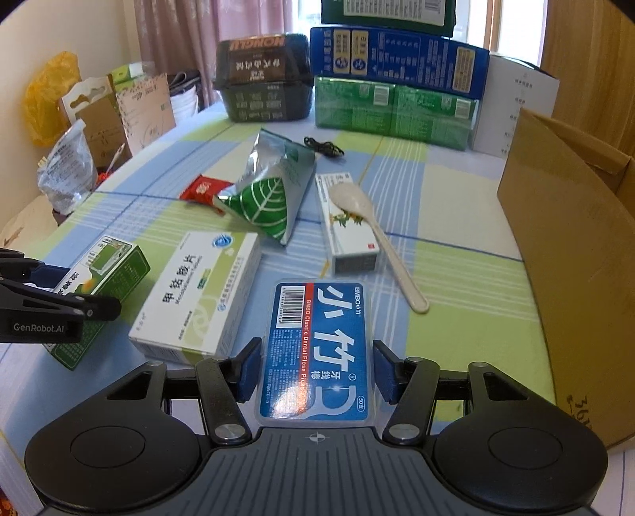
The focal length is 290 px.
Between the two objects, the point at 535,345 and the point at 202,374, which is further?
the point at 535,345

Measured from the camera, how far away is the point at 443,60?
1.072 ft

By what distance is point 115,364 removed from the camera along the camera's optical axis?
0.608 feet

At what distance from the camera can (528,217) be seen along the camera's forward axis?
243 millimetres

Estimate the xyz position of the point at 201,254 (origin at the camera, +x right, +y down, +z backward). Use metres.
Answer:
(-0.097, -0.018, -0.234)

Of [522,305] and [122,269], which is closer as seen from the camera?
[122,269]

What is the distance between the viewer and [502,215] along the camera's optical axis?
308mm

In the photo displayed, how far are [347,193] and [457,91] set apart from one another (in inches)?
11.25

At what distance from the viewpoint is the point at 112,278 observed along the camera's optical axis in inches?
7.49

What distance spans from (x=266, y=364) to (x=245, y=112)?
0.516 meters

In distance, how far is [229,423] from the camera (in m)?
0.060

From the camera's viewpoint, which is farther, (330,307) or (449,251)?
(449,251)

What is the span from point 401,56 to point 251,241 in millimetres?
365

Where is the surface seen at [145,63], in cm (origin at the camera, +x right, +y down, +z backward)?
(-80.4, -99.1, -94.1)

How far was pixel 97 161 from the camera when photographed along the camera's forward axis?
913 mm

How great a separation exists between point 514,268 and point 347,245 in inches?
6.79

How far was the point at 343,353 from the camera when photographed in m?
0.124

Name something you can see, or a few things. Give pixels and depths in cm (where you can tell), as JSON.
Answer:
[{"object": "cardboard box", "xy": [576, 286]}, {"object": "white tablet box", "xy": [199, 298], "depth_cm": 20.1}, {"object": "black cable", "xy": [324, 148]}, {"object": "narrow white carton", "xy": [347, 226], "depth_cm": 25.3}, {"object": "stacked green packs", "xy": [398, 111], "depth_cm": 40.7}, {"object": "whole spoon", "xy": [375, 234], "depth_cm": 25.2}]
